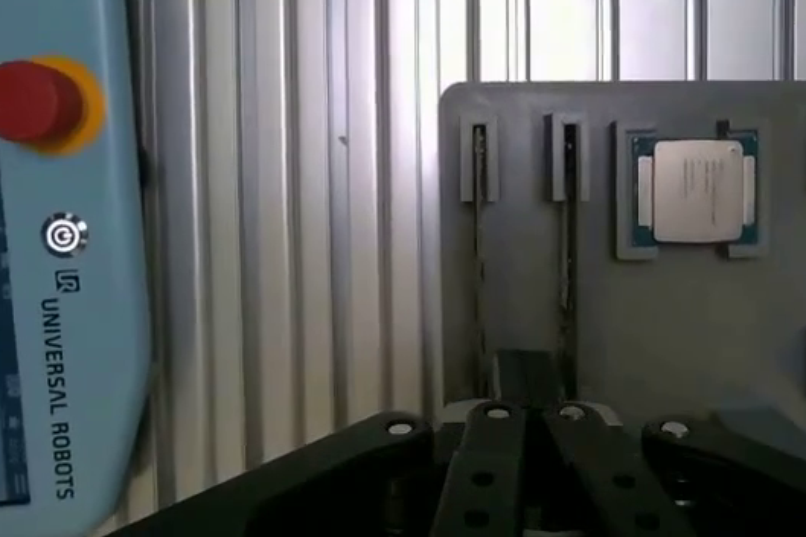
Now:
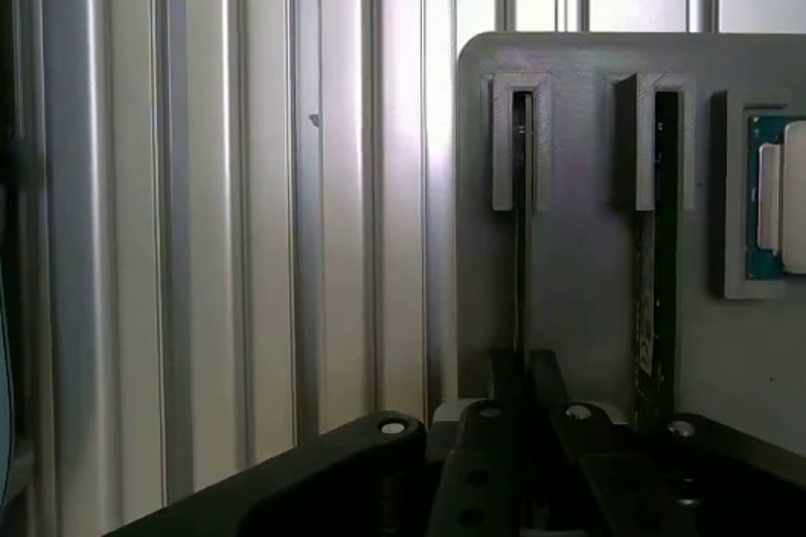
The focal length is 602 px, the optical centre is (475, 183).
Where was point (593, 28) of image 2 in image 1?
[532, 76]
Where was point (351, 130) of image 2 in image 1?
[368, 148]
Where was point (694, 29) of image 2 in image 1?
[601, 76]
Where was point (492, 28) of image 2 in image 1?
[464, 78]
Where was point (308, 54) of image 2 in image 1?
[339, 96]
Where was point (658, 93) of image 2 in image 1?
[566, 125]
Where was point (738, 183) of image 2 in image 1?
[624, 182]
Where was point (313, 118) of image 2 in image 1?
[342, 139]
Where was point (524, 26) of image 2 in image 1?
[485, 76]
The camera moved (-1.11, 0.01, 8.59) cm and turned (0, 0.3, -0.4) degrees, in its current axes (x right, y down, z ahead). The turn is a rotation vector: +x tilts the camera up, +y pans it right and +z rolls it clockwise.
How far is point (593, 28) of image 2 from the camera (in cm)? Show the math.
In image 1: (532, 76)
Lens distortion: small
Without the rotation = (532, 76) rotated by (0, -0.3, 0.4) degrees = (530, 76)
Disparity in x = 530 - 593 = -63 px
Pixels from centre = 530 - 475 = 55 px
Depth = (focal length * move right - pixels from centre * move ahead) / disparity = (602 * (-1.11) - 55 * 8.59) / (-63) = (-668.22 - 472.45) / (-63) = -1140.67 / (-63) = 18.1 cm
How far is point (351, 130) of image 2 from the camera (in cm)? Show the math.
In image 1: (368, 148)
Lens distortion: small
Without the rotation = (368, 148) rotated by (0, -0.3, 0.4) degrees = (365, 147)
Disparity in y = 147 - 130 = 17 px
Pixels from centre = 147 - 183 = -36 px
Depth = (focal length * move down - pixels from centre * move ahead) / disparity = (602 * 0.01 - (-36) * 8.59) / 17 = (6.02 - (-309.24)) / 17 = 315.26 / 17 = 18.5 cm
